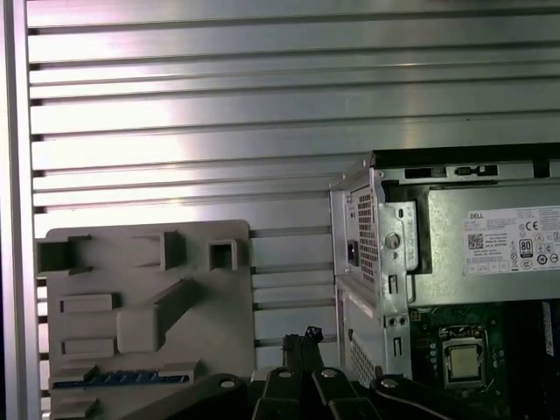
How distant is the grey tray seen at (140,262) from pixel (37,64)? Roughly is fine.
25cm
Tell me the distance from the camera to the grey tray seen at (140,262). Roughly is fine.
37cm
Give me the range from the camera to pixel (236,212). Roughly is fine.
38cm
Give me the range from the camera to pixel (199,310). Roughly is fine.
37cm
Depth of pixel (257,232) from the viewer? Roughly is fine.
38cm
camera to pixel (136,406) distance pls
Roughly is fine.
36cm
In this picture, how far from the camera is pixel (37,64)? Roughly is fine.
38cm
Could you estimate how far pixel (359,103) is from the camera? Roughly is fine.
39cm
